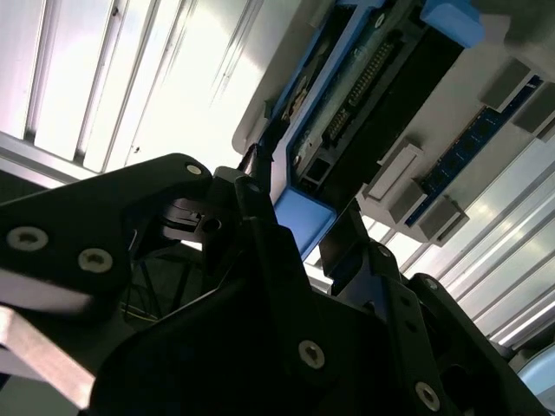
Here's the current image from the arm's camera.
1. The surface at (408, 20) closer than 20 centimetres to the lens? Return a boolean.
True
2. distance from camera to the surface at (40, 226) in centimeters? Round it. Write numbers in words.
Six centimetres
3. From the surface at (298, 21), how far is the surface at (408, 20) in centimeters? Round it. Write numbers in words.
Sixteen centimetres
